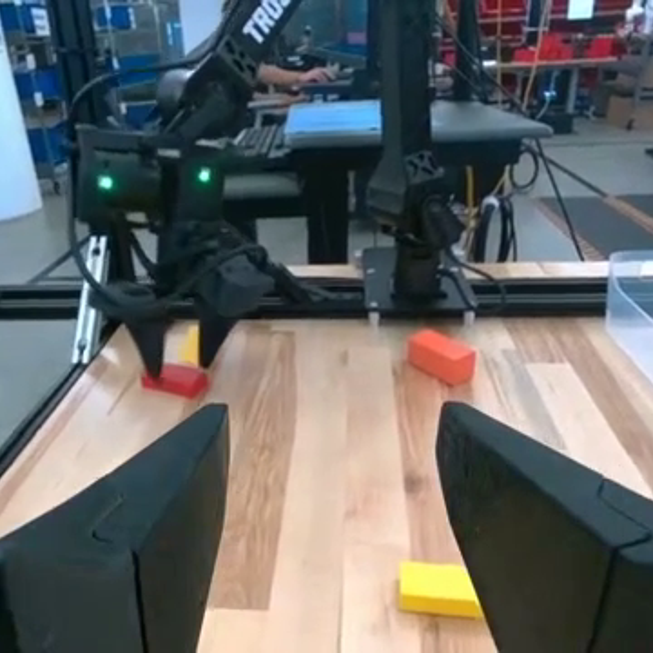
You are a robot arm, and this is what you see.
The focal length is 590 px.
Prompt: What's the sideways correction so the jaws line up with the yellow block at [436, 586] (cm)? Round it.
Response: The lateral shift required before the jaws line up with the yellow block at [436, 586] is 8cm right.

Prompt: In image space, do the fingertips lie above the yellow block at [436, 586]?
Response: Yes.

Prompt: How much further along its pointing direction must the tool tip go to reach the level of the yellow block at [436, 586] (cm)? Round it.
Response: Looking down the gripper's axis, the fingertips are behind the yellow block at [436, 586] by 17cm.

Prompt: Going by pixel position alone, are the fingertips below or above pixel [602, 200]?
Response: In the image, the fingertips are below pixel [602, 200].

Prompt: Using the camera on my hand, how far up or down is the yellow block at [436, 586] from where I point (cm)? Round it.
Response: In the end effector's frame, the yellow block at [436, 586]'s up/down displacement from the approach line is 20cm down.

